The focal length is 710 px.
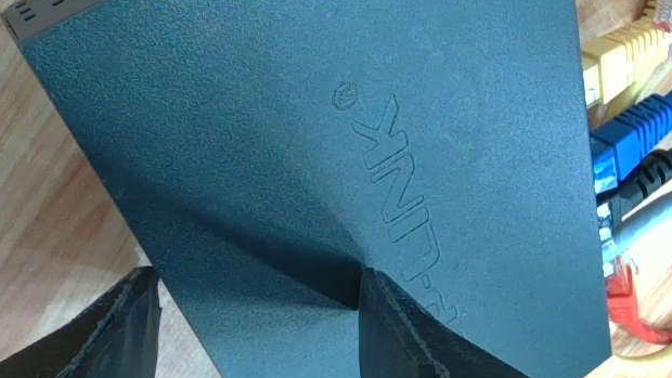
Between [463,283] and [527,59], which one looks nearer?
[527,59]

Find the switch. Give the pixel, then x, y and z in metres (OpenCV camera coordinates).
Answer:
(306, 64), at (-0.005, -0.021, 0.121)

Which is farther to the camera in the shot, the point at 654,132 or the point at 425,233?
the point at 654,132

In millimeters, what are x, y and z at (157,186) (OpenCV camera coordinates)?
(-30, 0, 116)

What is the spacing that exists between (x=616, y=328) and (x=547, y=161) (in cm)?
12.6

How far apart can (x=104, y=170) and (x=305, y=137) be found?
3.6 centimetres

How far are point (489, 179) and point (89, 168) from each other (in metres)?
0.084

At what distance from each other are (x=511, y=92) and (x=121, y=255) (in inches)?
3.46

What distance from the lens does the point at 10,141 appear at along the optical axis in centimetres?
12.5

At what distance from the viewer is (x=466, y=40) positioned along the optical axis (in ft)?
0.446

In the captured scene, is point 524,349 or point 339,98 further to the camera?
point 524,349

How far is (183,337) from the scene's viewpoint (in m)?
0.165

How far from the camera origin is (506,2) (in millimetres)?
137

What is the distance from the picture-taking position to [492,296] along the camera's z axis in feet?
0.567

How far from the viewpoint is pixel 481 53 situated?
139mm

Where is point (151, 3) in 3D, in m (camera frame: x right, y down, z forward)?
(-0.028, -0.028, 0.103)

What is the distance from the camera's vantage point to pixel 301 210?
13.4 centimetres

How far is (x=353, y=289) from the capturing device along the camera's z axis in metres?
0.149
